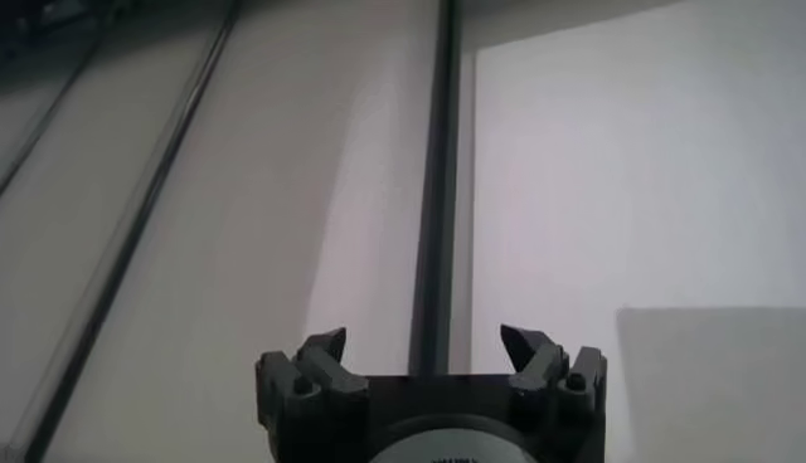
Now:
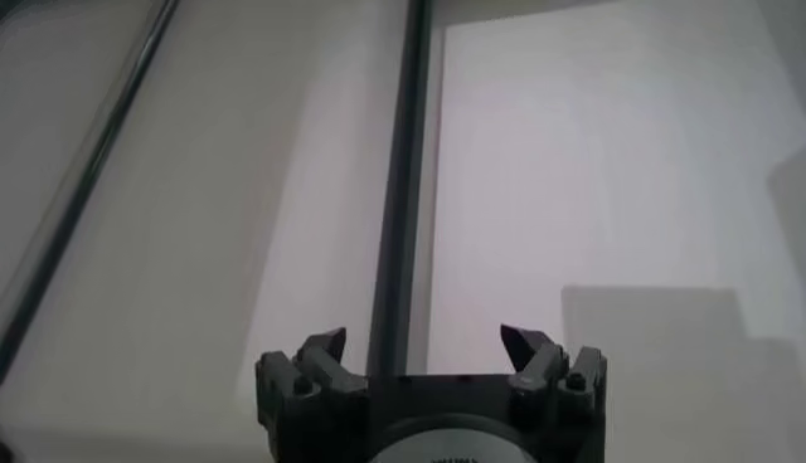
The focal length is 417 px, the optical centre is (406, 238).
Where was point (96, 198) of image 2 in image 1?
[148, 235]
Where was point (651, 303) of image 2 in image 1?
[718, 325]
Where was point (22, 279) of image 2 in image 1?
[83, 314]
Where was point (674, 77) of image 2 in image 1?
[725, 79]
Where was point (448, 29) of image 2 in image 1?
[479, 53]
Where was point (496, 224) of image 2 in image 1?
[538, 244]
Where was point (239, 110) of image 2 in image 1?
[278, 144]
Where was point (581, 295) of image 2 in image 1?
[636, 317]
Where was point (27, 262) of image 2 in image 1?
[88, 297]
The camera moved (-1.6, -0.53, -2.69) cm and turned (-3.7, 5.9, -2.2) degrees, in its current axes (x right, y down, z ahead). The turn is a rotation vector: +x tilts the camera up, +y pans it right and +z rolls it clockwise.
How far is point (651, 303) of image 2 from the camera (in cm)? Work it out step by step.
Same point in image 1: (718, 325)
Lens distortion: small
Without the rotation = (718, 325) rotated by (3.7, -5.9, 2.2) degrees = (650, 303)
Shift in x = 650 - 651 = -1 px, too small to triangulate
Depth by eye ≈ 100.5 cm
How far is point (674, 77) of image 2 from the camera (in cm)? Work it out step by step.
Same point in image 1: (725, 79)
Lens distortion: small
Without the rotation = (725, 79) rotated by (3.7, -5.9, 2.2) degrees = (674, 71)
Shift in y = 71 - 77 = -6 px, too small to triangulate
Depth by eye ≈ 124.0 cm
